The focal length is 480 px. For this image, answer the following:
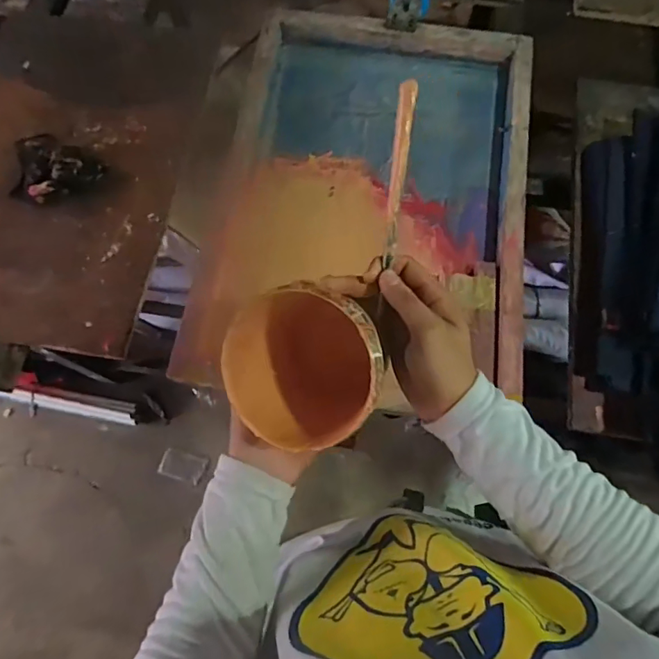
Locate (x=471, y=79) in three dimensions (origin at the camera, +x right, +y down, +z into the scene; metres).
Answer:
(0.244, -0.428, 0.809)

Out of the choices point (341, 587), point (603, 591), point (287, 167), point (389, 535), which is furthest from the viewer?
point (287, 167)

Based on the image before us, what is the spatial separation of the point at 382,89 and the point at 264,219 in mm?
313

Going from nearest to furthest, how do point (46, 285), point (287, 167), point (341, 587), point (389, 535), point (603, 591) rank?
1. point (603, 591)
2. point (341, 587)
3. point (389, 535)
4. point (46, 285)
5. point (287, 167)

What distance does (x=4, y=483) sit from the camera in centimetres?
150.4

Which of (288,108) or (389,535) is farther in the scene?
(288,108)

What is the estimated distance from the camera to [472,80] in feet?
2.65

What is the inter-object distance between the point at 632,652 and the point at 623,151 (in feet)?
2.29

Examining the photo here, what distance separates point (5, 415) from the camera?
1560 mm

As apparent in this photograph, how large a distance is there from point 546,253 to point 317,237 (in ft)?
3.17

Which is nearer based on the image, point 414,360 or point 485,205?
point 414,360

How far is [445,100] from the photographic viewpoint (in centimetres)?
80.7

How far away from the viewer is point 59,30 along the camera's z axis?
0.89 m

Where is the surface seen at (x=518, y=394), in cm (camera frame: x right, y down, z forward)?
(23.7, 8.2, 58.8)

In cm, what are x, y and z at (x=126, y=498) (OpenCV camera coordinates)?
(-63.0, 52.9, 150.7)

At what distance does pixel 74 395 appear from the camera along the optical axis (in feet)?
4.95

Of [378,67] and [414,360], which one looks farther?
[378,67]

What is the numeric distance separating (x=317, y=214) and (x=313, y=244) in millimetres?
54

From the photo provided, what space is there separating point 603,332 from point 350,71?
0.61m

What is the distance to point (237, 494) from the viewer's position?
0.40m

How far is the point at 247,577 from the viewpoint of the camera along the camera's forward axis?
378mm

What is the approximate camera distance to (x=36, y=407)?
1.58 m

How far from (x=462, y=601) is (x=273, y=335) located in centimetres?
28.1
